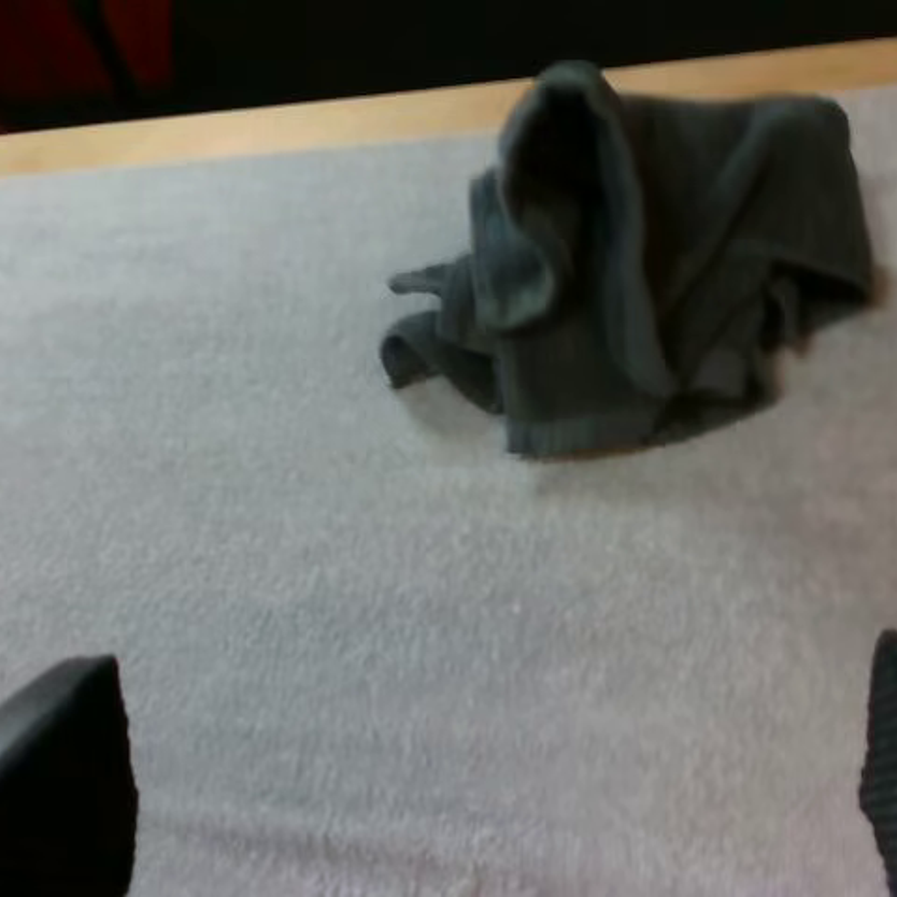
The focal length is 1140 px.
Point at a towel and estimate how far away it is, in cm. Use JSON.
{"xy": [651, 262], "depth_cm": 49.5}
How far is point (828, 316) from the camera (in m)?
0.539
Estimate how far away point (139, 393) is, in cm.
65.1
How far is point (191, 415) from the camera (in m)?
0.627
